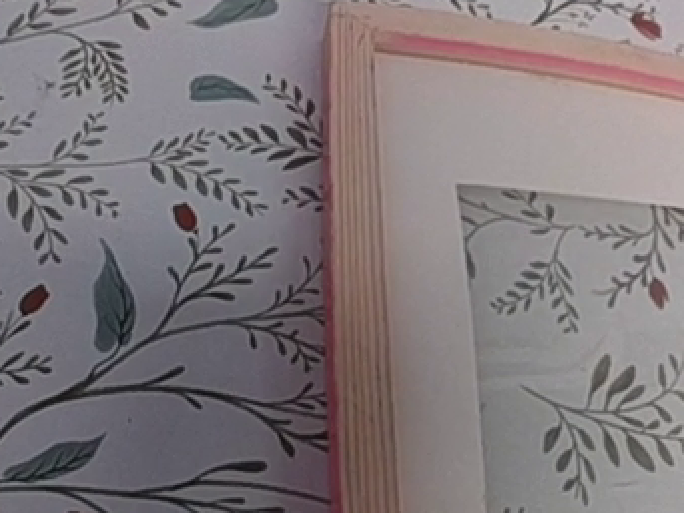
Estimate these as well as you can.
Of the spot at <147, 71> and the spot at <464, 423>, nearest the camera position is the spot at <464, 423>.
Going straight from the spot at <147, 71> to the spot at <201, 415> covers 11.7 centimetres.
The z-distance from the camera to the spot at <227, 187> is 20.6 centimetres.
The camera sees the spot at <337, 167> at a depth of 19.7 centimetres.
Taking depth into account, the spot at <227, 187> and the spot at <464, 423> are 9.9 centimetres apart.
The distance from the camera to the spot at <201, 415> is 17.7 centimetres.
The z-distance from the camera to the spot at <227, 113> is 21.7 centimetres.
